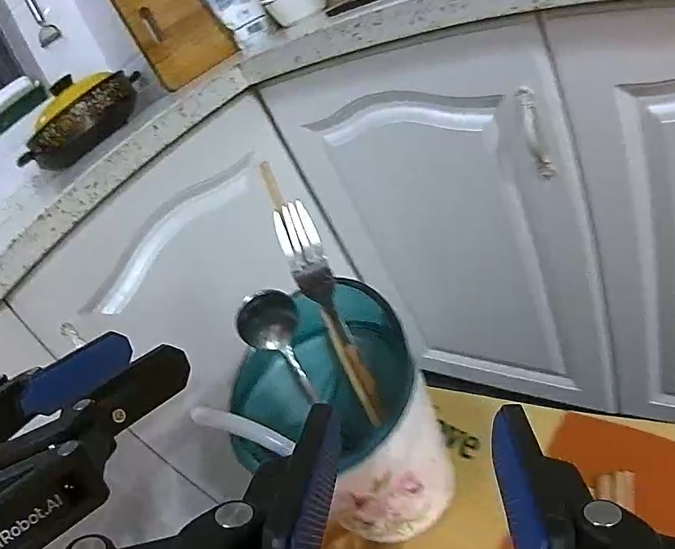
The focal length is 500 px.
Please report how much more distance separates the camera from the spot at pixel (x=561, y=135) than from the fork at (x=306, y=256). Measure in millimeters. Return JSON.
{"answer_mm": 176}
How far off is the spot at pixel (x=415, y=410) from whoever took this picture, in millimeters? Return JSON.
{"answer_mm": 252}
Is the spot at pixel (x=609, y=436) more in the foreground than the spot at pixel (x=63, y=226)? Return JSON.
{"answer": true}
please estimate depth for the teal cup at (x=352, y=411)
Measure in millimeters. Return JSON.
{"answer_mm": 313}
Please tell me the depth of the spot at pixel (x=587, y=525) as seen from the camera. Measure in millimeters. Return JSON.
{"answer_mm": 67}
